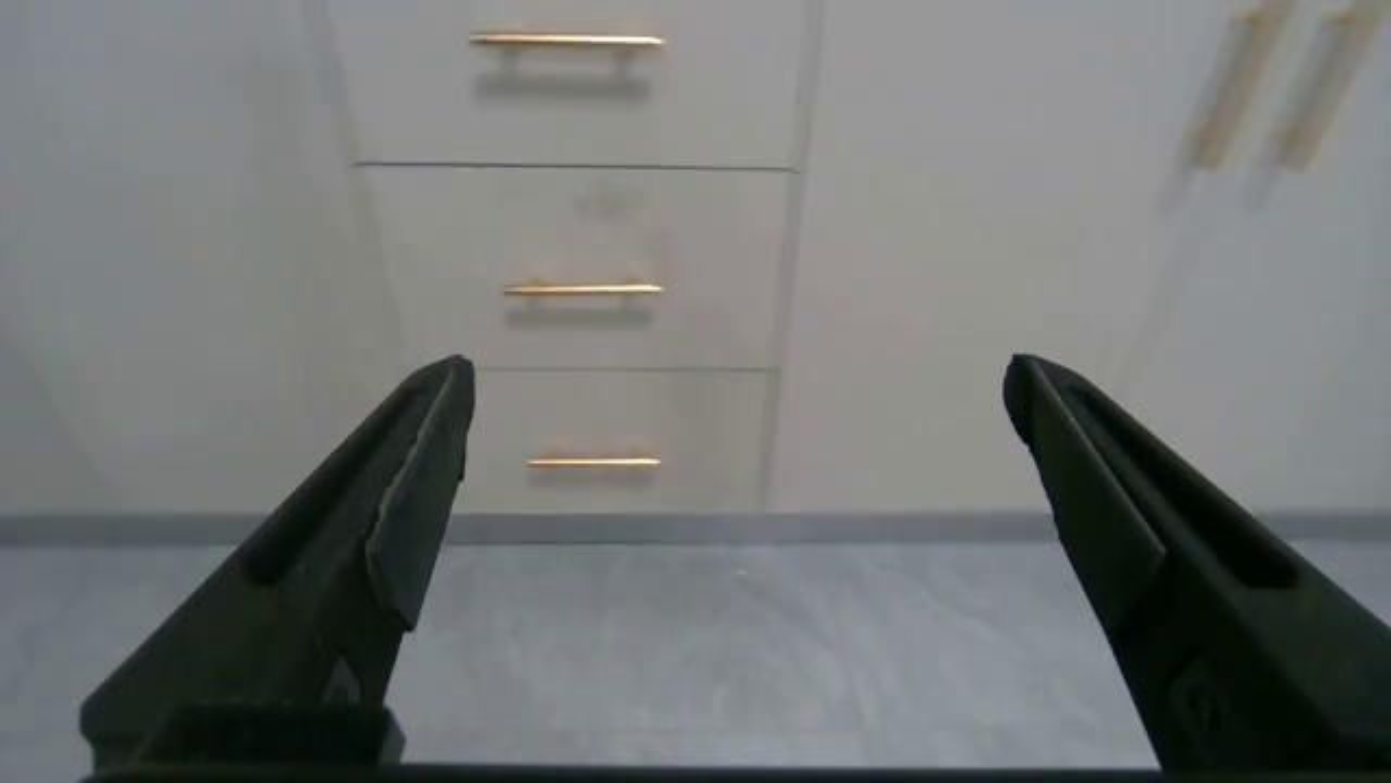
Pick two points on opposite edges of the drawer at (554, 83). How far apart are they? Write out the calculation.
True size ≈ 39.4 cm
Edge pixels: (346, 83), (796, 83)
Apparent size = 796 - 346 = 450 px
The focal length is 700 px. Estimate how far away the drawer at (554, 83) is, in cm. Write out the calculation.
Depth = focal length × true size / apparent size = 700 × 39.4 / 450 = 61.3 cm
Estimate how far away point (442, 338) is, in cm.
76.7
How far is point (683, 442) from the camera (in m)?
0.880
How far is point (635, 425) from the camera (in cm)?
85.8
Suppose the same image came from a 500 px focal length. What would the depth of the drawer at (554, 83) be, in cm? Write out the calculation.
Depth = focal length × true size / apparent size = 500 × 39.4 / 450 = 43.8 cm
